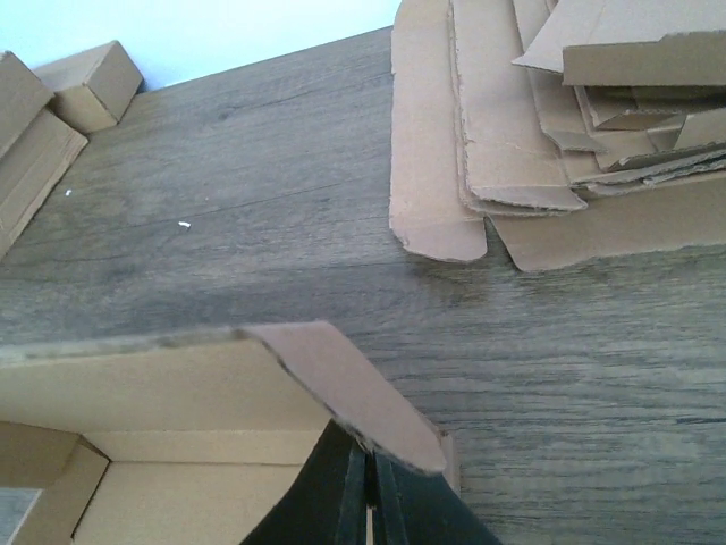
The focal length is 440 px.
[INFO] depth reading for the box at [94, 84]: 479 mm
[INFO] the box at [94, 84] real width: 110 mm
